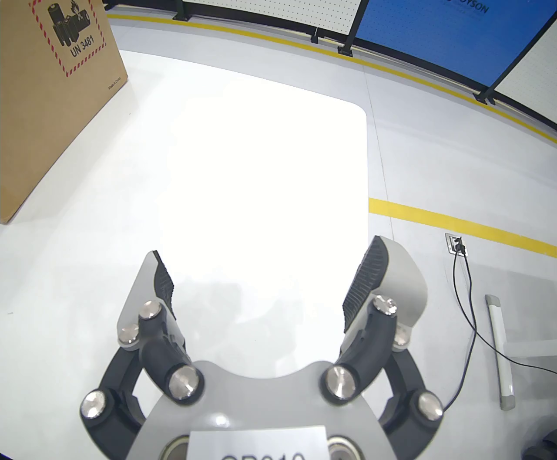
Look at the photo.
Work out how far the spot at pixel (x=333, y=166) is from the camera's viewpoint. (Unit: cm) No need to be exact.
Answer: 32 centimeters.
Work out how far the spot at pixel (x=65, y=169) is from the camera's viewpoint. (Unit: cm) No need to be exact.
Answer: 26 centimeters.
Work out how far the spot at pixel (x=468, y=381) is from the camera's viewpoint. (Unit: cm) No need to be exact.
Answer: 70 centimeters.
